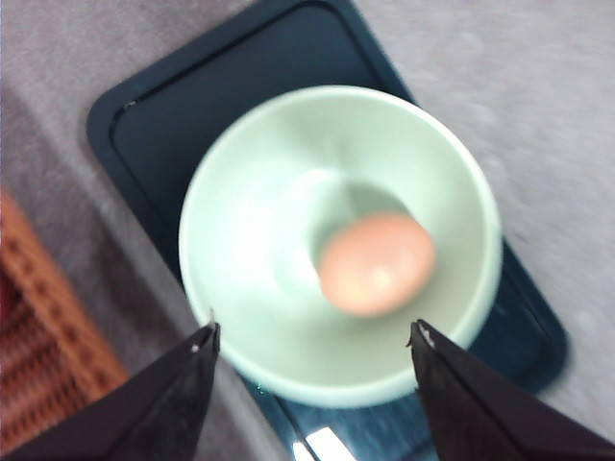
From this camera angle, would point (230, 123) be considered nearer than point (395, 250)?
No

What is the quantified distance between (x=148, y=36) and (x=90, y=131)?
0.06 metres

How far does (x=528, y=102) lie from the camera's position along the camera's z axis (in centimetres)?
26.0

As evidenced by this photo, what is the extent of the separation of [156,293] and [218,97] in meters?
0.12

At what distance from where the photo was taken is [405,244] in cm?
22.6

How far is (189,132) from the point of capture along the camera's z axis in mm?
246

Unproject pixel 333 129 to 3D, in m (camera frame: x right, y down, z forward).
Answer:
(0.007, -0.049, 0.214)

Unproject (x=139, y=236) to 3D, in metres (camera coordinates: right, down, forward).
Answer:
(-0.100, 0.004, 0.242)

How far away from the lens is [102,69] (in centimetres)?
24.8

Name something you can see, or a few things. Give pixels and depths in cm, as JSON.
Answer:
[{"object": "tan egg", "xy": [377, 264], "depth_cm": 22.6}, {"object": "bowl", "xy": [259, 230], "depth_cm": 23.4}]

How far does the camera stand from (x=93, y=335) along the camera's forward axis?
0.18 meters

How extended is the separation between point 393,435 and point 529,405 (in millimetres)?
178

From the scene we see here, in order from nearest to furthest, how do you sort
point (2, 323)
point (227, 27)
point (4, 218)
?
point (4, 218) → point (2, 323) → point (227, 27)

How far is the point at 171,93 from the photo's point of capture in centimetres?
24.6

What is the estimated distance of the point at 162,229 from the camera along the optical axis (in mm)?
240

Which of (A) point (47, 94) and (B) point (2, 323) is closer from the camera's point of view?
(B) point (2, 323)

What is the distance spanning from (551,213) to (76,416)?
0.26 metres

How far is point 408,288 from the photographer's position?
221 mm
